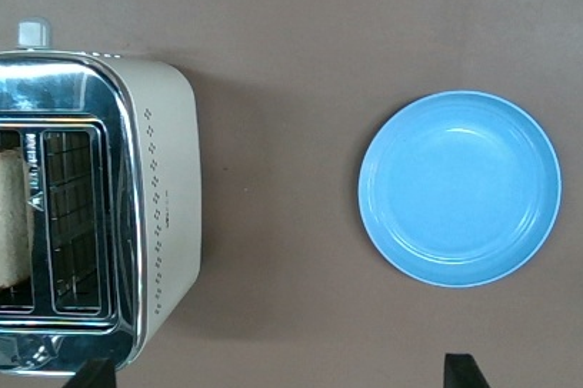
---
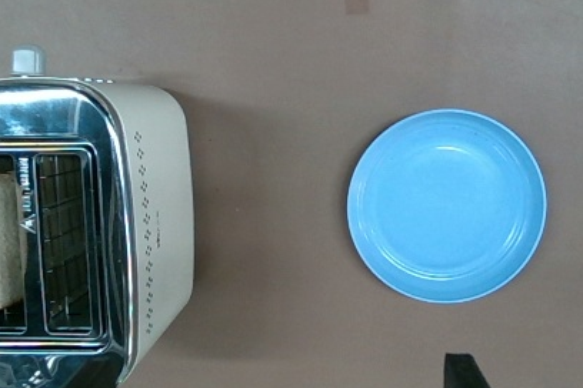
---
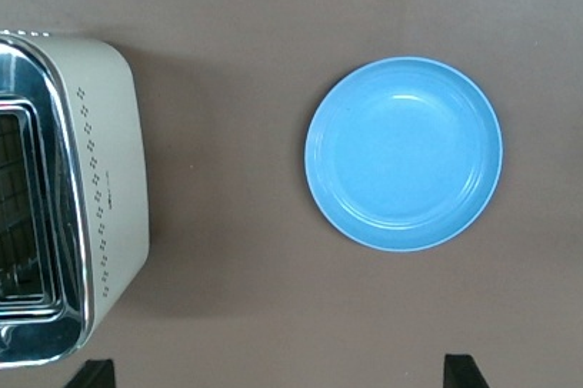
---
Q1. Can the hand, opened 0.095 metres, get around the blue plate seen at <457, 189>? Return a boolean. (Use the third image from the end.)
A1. False

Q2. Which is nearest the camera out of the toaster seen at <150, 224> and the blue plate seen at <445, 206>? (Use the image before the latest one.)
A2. The toaster is closer.

